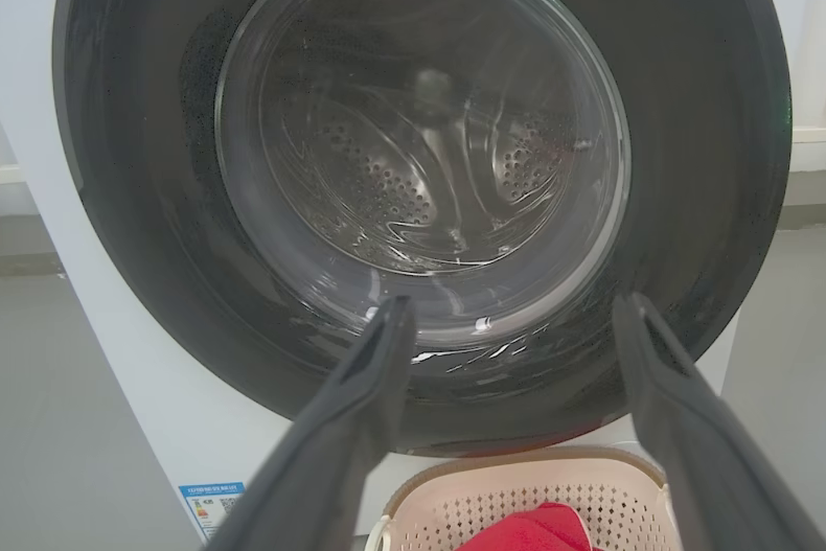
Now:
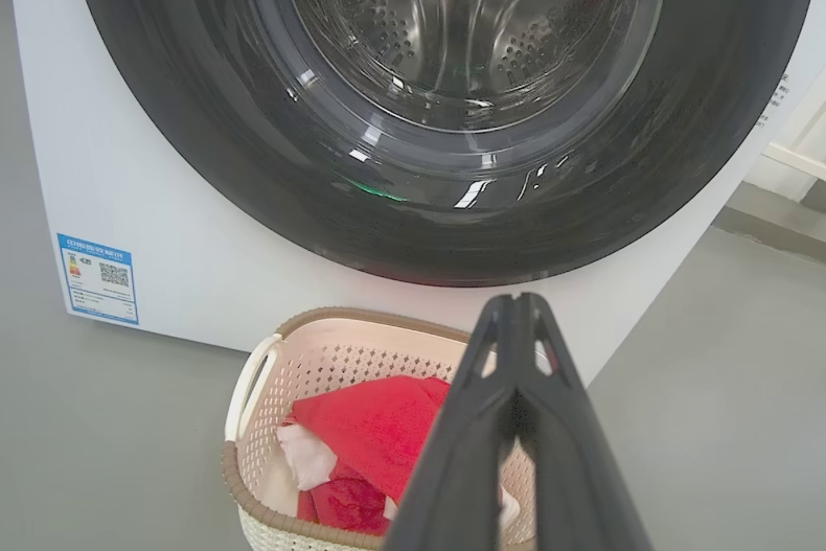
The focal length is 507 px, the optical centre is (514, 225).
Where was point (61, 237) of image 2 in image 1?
[182, 489]
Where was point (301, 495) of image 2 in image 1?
out of view
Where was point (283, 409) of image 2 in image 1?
out of view
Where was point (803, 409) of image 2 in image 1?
out of view
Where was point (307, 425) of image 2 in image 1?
out of view
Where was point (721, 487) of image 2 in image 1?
out of view
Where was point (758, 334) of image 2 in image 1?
out of view
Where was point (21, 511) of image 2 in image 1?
out of view
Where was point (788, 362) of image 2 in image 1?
out of view
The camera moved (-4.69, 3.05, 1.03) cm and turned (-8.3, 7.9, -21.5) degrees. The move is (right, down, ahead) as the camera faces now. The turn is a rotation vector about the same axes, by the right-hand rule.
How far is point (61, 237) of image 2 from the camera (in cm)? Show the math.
In image 1: (182, 489)
Lens distortion: too large to triangulate
Depth ~ 46.9 cm
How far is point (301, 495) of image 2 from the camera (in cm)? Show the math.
In image 1: out of view, so can't triangulate
Depth ~ 46.7 cm
